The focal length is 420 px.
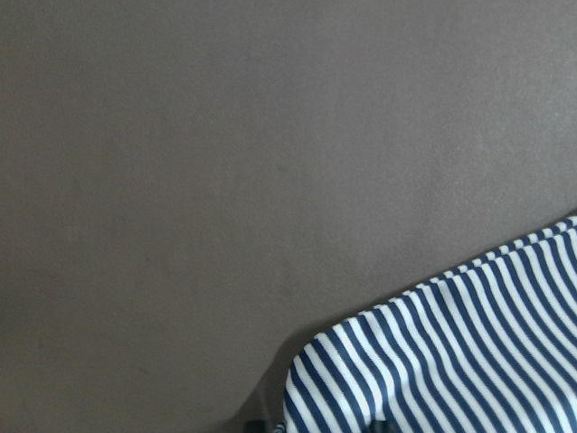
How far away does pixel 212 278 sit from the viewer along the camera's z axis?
15.6cm

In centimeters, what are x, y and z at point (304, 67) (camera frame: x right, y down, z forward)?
(0.6, -5.8, 16.3)

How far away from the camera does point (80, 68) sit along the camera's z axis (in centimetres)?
15.5

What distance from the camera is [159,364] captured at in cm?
15.3

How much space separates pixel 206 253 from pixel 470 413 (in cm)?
10.9

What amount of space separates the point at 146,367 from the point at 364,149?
11.5cm

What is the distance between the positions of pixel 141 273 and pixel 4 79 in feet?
0.28

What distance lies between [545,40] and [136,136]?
16.9 centimetres

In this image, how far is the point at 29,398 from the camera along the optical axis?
14.8 centimetres

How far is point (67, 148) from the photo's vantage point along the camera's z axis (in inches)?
6.03

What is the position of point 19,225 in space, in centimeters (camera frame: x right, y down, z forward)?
(-9.6, 0.3, 15.0)

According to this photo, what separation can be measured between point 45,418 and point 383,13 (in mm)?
197

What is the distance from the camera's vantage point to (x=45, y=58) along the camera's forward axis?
15.4cm

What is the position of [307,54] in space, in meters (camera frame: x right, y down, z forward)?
(0.007, -0.063, 0.163)

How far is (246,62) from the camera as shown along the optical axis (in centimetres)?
16.1

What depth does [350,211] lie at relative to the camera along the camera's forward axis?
162mm

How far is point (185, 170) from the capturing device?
157 mm

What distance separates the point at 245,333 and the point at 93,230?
67mm
